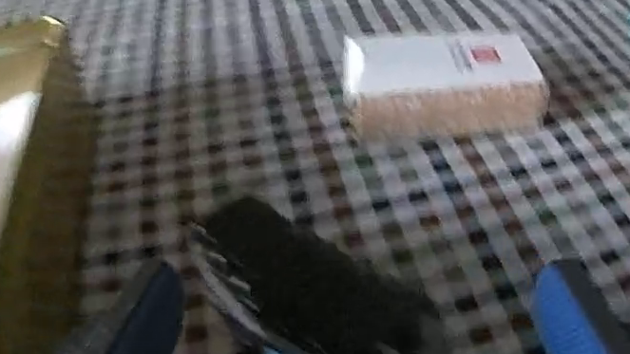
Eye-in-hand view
Query: Would the gold tin at pixel column 47, row 124 be left of centre in a horizontally flipped copy of this image?
Result: no
Query: Sliding the white box at pixel column 446, row 82 straight sideways out of the frame, which way is the longer trip, right or left?
Result: left
